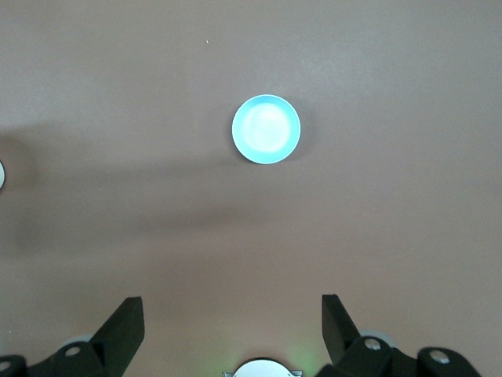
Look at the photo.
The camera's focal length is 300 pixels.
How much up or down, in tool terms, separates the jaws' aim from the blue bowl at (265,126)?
Move 13.0 cm up.
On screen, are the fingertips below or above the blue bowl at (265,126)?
In the picture, the fingertips are below the blue bowl at (265,126).
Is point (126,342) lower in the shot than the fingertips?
Yes.
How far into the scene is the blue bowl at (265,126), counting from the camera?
It's roughly 55.7 cm from the lens.
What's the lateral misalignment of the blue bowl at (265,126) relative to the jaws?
Roughly 3.8 cm right.
